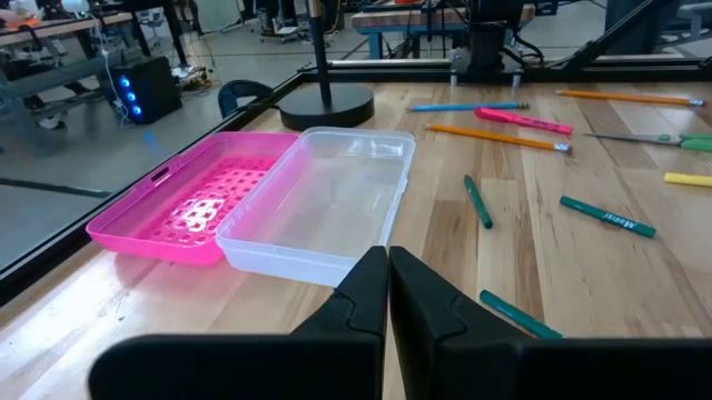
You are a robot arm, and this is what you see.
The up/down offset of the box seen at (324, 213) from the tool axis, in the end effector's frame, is 8 centimetres down.
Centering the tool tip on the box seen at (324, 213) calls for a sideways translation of 4 centimetres to the left.
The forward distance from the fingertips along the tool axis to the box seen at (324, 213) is 23 centimetres.
